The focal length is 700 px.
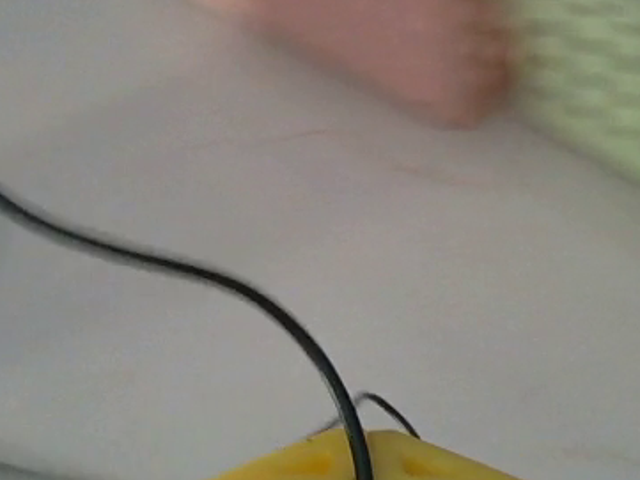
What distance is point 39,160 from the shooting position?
329 millimetres

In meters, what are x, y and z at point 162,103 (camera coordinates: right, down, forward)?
(-0.073, -0.064, 0.328)

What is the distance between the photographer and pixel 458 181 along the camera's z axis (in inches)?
10.18

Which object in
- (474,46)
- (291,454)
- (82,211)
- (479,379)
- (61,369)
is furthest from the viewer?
(82,211)

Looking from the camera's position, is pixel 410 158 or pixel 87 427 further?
pixel 410 158

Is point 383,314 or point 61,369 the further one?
point 61,369

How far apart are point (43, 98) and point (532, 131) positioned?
0.789 ft

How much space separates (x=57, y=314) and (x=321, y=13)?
15.5cm

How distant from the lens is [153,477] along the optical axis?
0.743ft

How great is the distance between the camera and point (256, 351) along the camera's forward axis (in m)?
0.242

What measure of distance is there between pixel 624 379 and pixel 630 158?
0.075m

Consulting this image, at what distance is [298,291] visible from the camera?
0.823ft

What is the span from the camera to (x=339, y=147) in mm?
284

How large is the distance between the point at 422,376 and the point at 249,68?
6.89 inches

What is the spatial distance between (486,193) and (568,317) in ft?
0.186

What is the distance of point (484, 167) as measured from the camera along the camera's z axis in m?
0.259

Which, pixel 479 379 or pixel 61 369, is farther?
pixel 61 369

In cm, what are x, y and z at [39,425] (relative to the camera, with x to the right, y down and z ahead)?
(-9.7, 6.4, 24.8)

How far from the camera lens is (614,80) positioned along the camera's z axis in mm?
203

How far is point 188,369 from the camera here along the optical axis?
245 millimetres

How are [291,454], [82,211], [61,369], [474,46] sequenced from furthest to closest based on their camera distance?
1. [82,211]
2. [61,369]
3. [474,46]
4. [291,454]

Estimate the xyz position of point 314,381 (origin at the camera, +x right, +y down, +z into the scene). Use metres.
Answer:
(-0.001, 0.046, 0.230)

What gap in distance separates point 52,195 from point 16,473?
0.123 metres
